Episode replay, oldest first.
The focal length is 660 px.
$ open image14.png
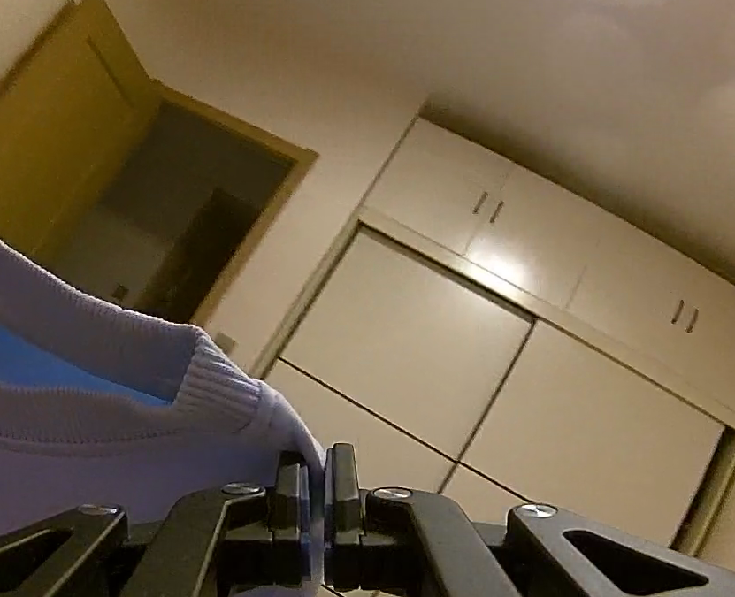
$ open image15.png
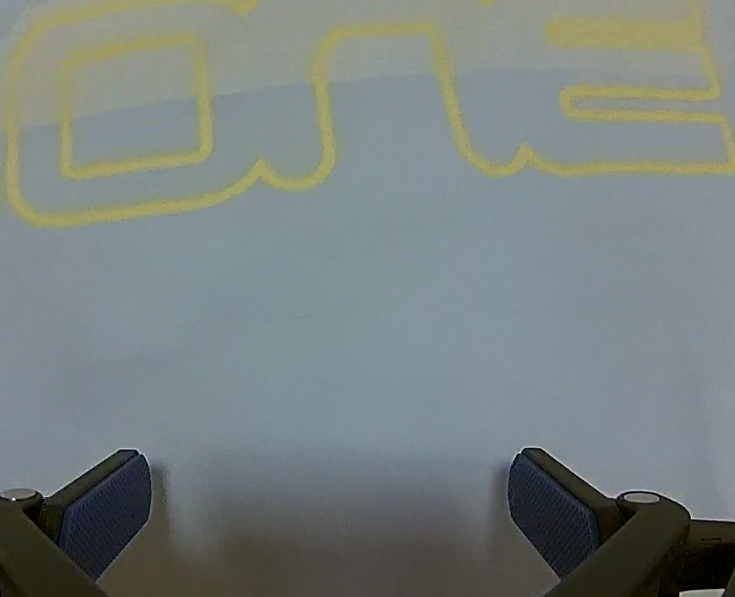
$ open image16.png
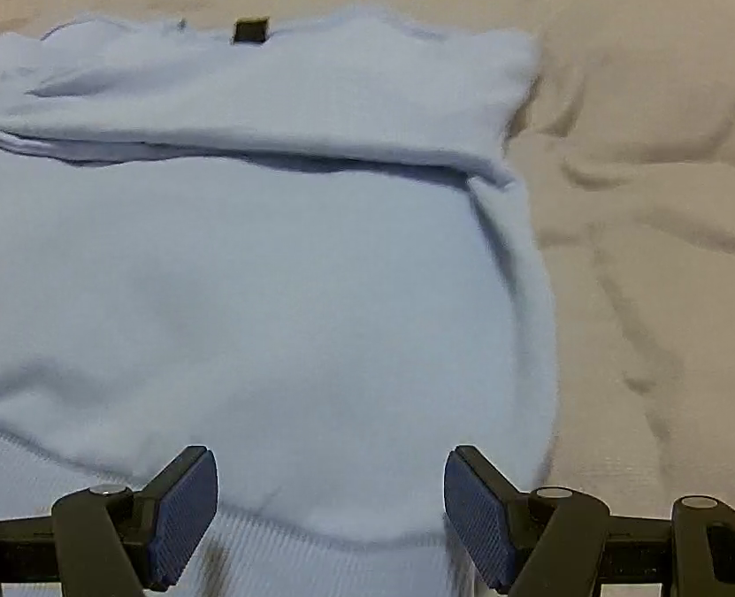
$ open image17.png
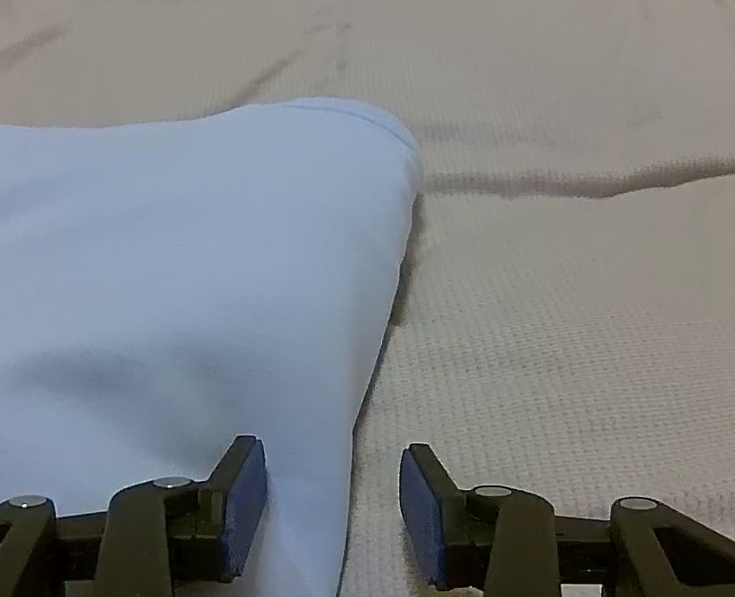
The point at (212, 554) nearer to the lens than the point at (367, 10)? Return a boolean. true
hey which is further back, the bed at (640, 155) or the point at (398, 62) the point at (398, 62)
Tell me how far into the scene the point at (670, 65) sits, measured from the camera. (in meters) 0.36 m
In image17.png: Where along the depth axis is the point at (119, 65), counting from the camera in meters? 0.42 m
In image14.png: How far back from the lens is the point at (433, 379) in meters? 2.50 m
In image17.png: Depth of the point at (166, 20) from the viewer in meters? 0.47 m
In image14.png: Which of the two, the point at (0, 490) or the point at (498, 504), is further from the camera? the point at (498, 504)
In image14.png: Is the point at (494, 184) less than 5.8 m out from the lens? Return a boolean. true
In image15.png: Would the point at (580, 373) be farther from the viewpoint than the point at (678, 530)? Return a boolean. true
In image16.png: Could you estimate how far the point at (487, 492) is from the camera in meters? 0.11 m
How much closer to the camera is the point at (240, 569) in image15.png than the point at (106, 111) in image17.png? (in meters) 0.23 m
